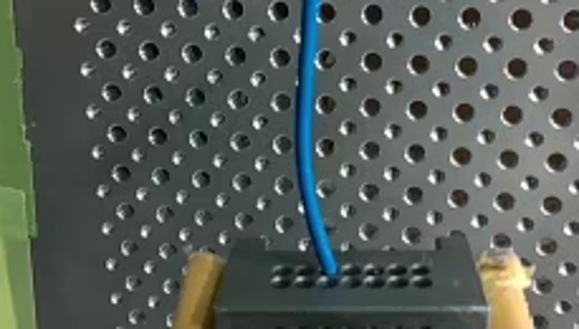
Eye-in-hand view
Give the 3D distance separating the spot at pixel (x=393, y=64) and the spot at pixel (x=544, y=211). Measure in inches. 3.7
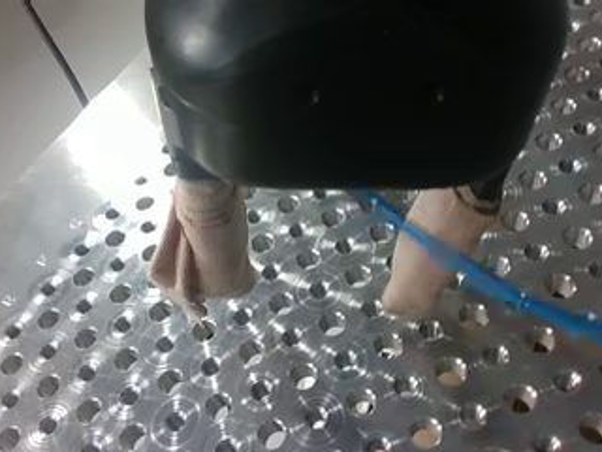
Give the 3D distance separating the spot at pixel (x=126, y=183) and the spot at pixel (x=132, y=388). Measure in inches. 3.9
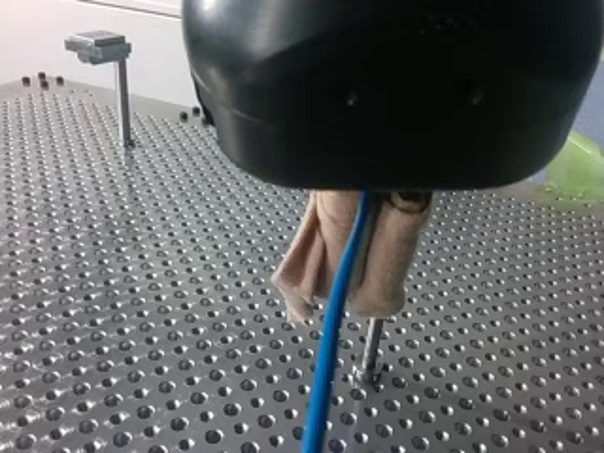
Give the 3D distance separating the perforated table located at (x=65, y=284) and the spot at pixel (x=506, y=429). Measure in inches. 11.7
